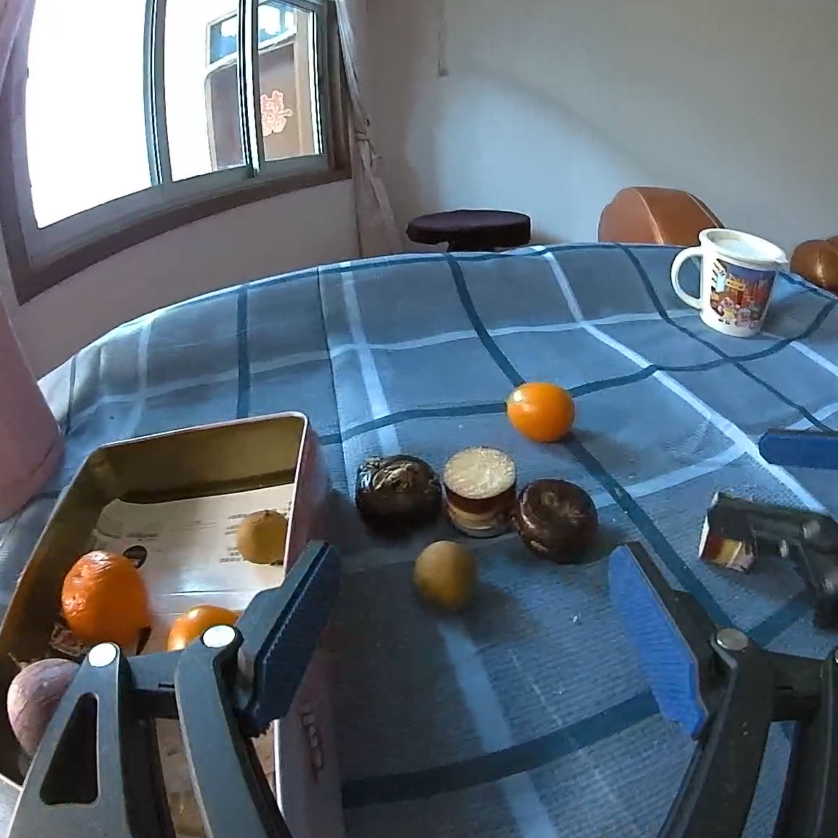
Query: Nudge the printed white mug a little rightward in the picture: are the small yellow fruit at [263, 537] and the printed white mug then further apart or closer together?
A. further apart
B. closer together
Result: A
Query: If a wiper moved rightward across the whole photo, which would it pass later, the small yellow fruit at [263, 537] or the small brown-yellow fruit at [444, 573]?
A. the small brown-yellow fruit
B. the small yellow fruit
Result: A
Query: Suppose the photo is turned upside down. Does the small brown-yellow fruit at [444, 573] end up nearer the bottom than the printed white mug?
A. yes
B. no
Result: B
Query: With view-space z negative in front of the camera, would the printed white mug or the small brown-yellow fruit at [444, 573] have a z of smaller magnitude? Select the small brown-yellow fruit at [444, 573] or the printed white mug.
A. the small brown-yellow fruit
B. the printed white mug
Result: A
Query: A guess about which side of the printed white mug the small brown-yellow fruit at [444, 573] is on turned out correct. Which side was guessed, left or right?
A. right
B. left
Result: B
